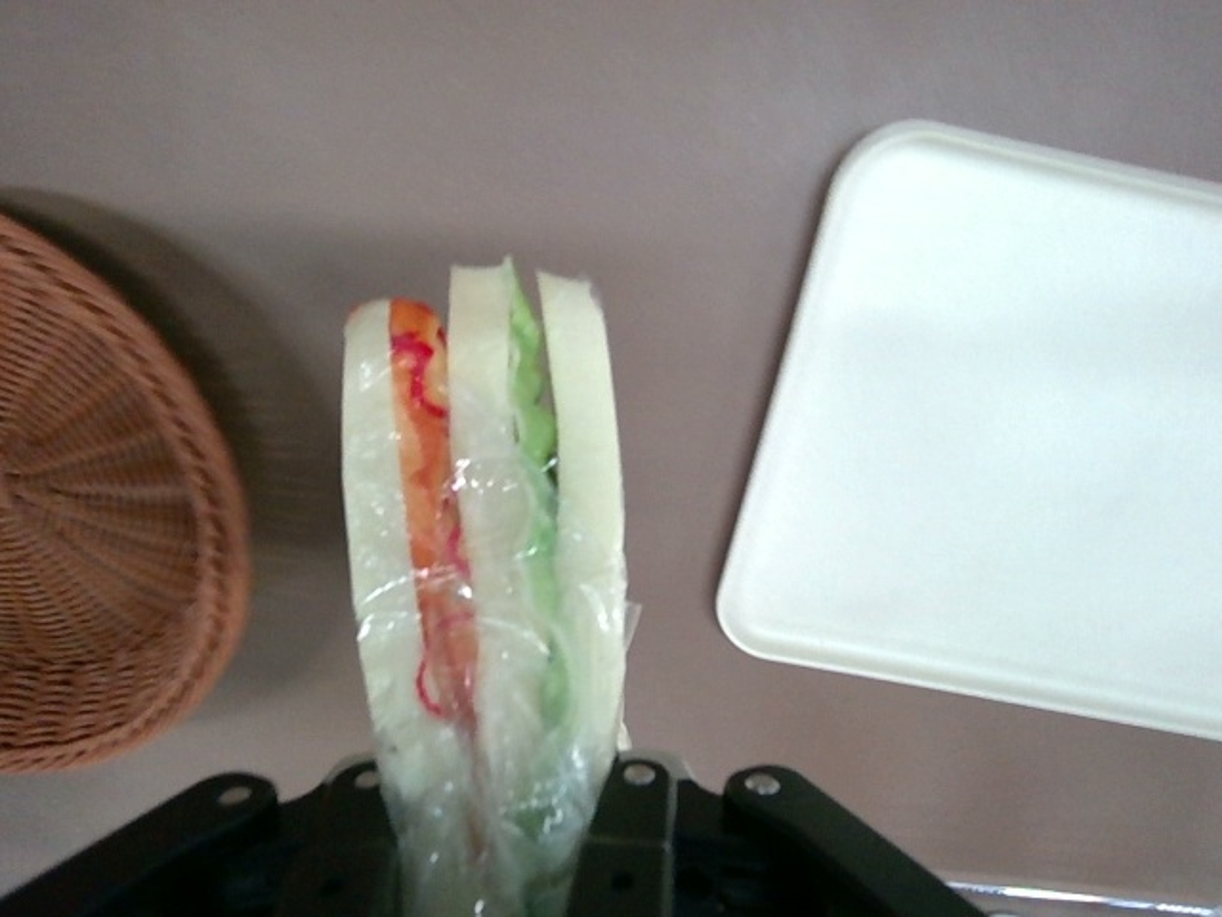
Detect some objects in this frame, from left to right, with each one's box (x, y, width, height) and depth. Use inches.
1. brown wicker basket: [0, 216, 250, 556]; 14.9 in
2. white plastic tray: [718, 122, 504, 615]; 14.3 in

